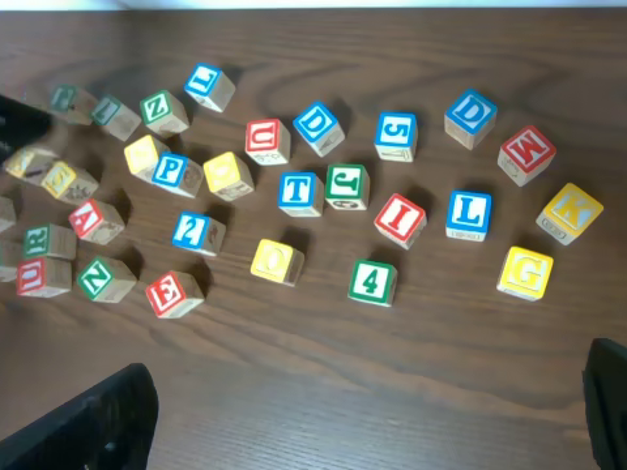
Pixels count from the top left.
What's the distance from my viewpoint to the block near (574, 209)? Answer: Looks like 30.2 cm.
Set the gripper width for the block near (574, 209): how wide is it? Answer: 3.8 cm wide.
